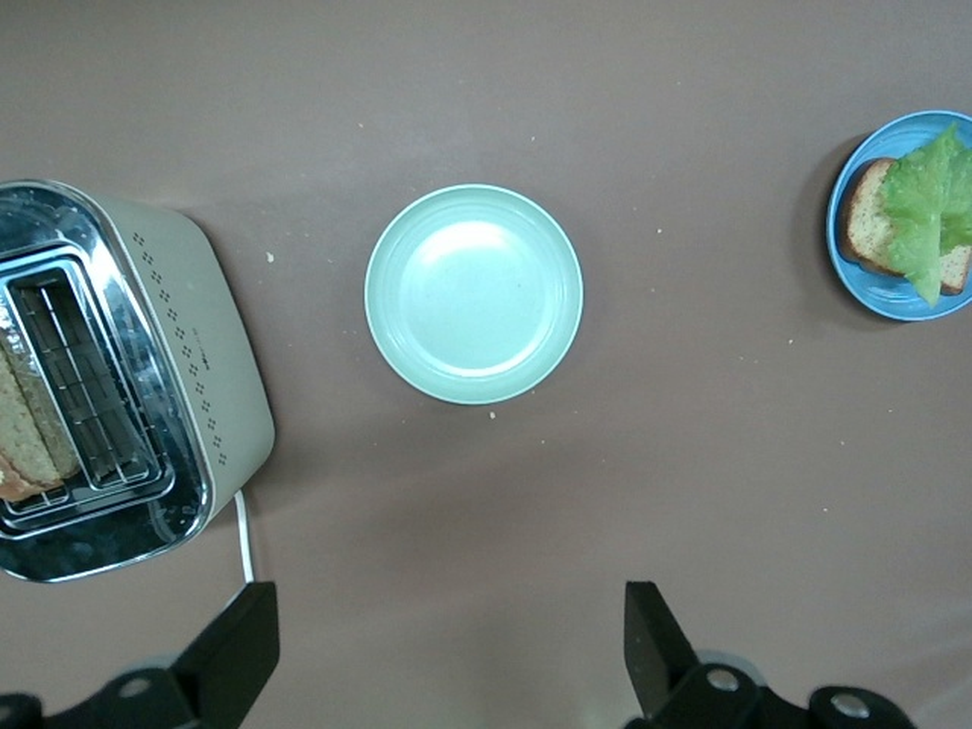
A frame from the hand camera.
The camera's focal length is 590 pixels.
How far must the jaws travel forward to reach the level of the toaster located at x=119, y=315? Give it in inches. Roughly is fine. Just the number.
8

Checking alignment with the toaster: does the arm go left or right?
left

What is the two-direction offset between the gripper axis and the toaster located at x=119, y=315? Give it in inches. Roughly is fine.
left 9, up 3

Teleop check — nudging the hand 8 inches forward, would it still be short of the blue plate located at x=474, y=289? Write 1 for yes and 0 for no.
1

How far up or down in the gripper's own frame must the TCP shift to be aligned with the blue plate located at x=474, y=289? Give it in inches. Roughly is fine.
up 4

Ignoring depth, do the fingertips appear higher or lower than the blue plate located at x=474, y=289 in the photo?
lower

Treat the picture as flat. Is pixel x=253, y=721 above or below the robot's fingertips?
below

